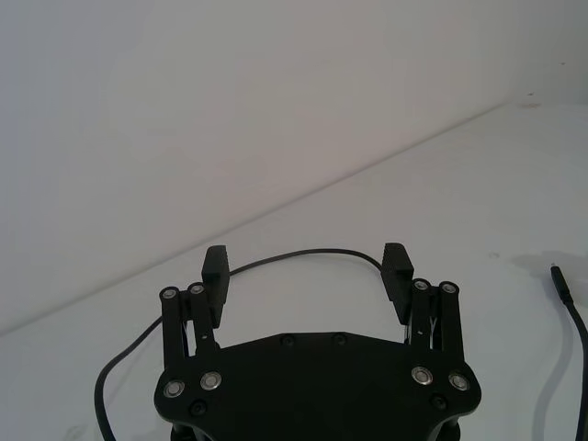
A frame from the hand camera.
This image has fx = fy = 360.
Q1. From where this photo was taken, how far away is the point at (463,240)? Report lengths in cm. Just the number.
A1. 37.3

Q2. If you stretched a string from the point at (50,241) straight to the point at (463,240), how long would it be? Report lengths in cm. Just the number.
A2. 41.9

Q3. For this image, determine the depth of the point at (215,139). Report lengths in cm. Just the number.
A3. 41.5

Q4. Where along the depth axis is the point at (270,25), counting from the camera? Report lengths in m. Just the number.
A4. 0.404

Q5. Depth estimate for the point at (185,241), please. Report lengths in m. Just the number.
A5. 0.440

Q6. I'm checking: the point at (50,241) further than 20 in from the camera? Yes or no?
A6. No.

